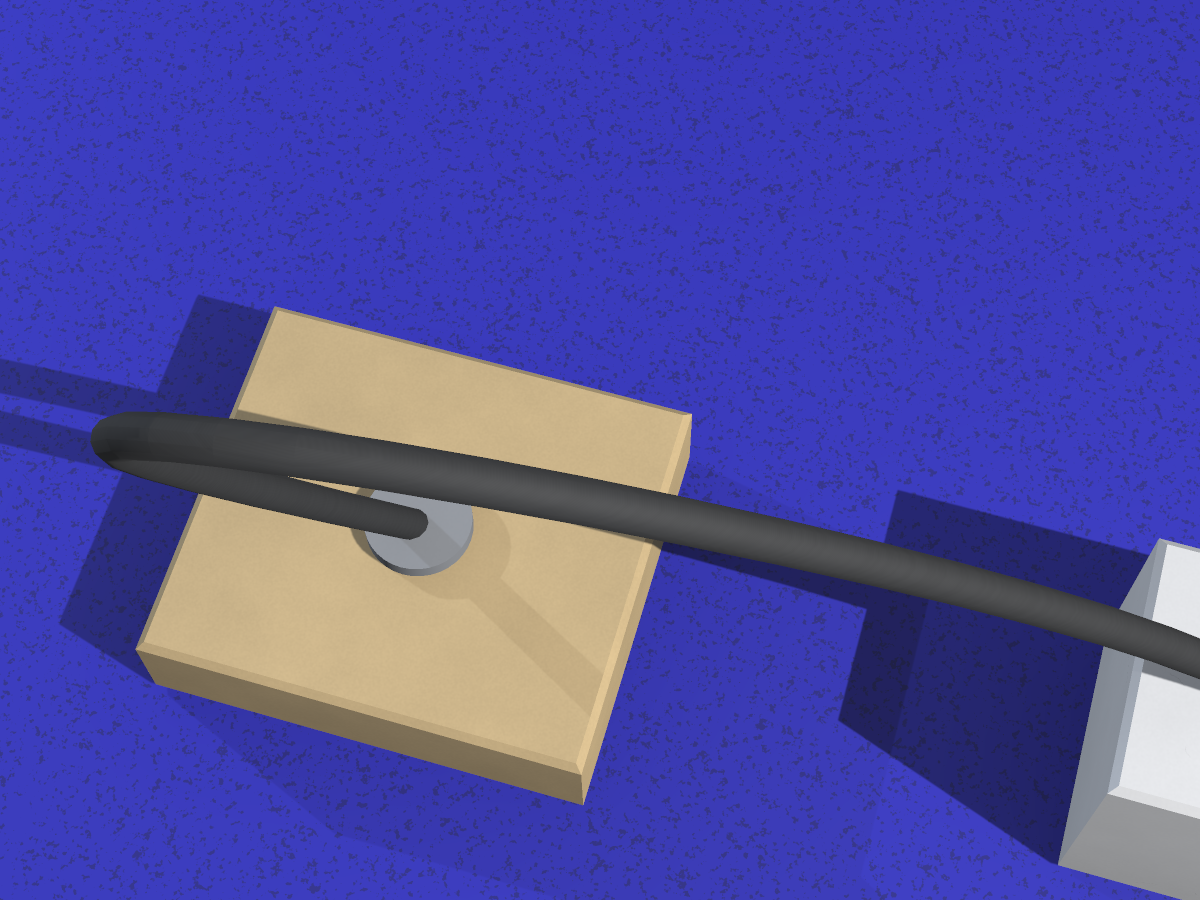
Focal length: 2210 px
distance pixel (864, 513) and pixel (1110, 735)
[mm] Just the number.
112

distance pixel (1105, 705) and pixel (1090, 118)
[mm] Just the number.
206

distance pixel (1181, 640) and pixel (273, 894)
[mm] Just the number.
249

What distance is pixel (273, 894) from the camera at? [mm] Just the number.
587

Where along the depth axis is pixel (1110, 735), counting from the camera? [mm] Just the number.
548

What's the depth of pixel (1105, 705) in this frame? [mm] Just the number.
573

